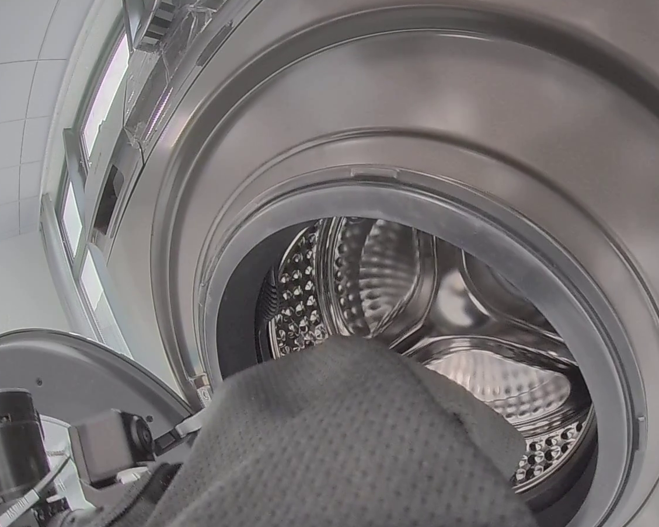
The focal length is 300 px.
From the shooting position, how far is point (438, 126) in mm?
116

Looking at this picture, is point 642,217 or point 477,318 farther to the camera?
point 477,318

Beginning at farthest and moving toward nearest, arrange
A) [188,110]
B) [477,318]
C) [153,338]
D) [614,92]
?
[477,318], [153,338], [188,110], [614,92]

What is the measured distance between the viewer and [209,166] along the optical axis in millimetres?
204

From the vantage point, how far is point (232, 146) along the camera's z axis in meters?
0.188

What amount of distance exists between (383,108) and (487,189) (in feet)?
0.187

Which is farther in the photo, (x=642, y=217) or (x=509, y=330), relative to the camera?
(x=509, y=330)

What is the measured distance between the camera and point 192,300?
259 millimetres

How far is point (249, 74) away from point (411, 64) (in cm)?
9.0

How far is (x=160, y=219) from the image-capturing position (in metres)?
0.246

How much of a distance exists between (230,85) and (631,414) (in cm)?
26.1

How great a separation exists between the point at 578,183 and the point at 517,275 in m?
0.042

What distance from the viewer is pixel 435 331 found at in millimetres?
423

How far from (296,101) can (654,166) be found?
157 millimetres

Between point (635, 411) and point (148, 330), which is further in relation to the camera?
point (148, 330)

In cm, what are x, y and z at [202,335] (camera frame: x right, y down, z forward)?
(-10.9, 5.7, 24.9)

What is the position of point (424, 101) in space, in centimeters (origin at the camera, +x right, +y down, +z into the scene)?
(3.6, -6.8, 11.7)

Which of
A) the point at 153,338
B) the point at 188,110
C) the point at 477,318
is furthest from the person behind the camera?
the point at 477,318

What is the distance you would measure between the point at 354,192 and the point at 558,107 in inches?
3.49

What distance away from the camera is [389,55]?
0.390 ft

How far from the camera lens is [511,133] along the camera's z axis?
0.327 ft

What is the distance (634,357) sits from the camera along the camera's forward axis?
0.077 meters

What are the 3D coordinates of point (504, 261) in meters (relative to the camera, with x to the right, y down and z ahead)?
(0.065, -0.003, 0.104)
